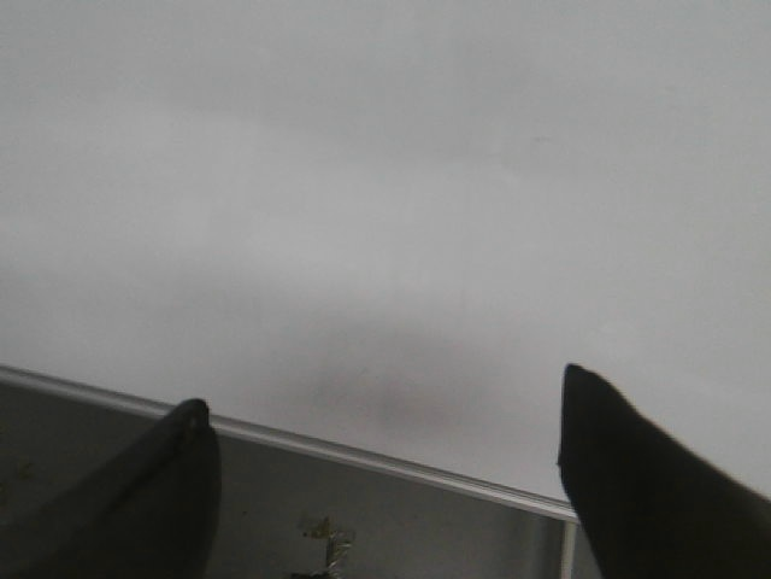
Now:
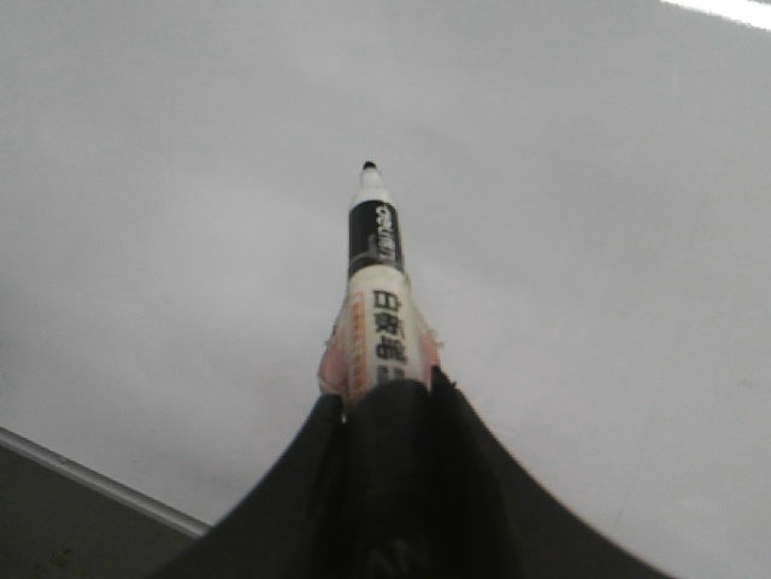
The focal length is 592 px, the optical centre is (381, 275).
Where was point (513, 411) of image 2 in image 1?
[350, 220]
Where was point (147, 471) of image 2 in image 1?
[29, 356]
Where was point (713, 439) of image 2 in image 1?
[529, 209]
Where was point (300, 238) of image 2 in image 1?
[96, 70]
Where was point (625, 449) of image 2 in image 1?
[456, 236]
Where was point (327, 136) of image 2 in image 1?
out of view
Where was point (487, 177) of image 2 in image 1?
out of view
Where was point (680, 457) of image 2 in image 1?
[504, 234]
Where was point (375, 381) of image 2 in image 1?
moved
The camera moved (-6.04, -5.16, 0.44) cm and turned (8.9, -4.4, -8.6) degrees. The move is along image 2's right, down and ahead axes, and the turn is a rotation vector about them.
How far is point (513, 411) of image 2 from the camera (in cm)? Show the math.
Match in image 1: (350, 220)
Lens distortion: small
With the camera's turn undone = (350, 220) rotated by (-8.9, 4.4, 8.6) degrees = (397, 311)
Disparity in x = 397 − 513 = -116 px
Pixels from centre = 397 − 381 = 16 px
Depth = (focal length × move right − pixels from centre × move ahead) / disparity = (592 × (-6.04) − 16 × 0.44) / (-116) = (-3575.68 − 7.04) / (-116) = -3582.72 / (-116) = 30.9 cm
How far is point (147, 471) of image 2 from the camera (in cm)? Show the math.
Match in image 1: (29, 356)
Lens distortion: small
With the camera's turn undone = (29, 356) rotated by (-8.9, 4.4, 8.6) degrees = (65, 396)
Disparity in x = 65 − 147 = -82 px
Pixels from centre = 65 − 381 = -316 px
Depth = (focal length × move right − pixels from centre × move ahead) / disparity = (592 × (-6.04) − (-316) × 0.44) / (-82) = (-3575.68 − (-139.04)) / (-82) = -3436.64 / (-82) = 41.9 cm
